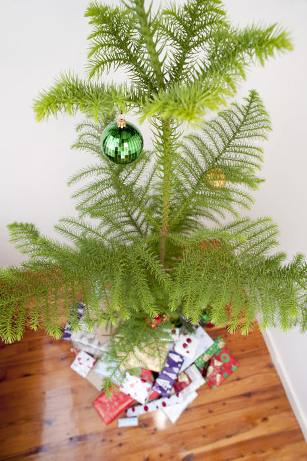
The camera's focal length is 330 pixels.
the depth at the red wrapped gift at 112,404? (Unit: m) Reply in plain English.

Its depth is about 1.7 m.

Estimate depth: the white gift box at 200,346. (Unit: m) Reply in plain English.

It's roughly 1.8 m from the lens.

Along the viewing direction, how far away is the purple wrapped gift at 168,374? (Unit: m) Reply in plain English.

Depth: 1.7 m.

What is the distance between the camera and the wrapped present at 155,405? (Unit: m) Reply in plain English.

It's about 1.8 m away.

